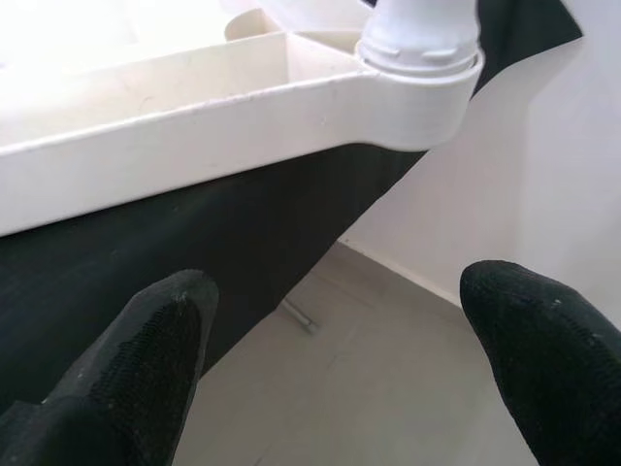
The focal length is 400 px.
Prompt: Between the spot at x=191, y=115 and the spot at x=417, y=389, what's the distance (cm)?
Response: About 79.7 cm, straight-line.

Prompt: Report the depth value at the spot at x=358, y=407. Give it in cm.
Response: The camera is 81.0 cm from the spot at x=358, y=407.

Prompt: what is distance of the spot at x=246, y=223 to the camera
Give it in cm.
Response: About 21.7 cm.

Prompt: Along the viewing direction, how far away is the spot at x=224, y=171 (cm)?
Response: Close to 20.0 cm.

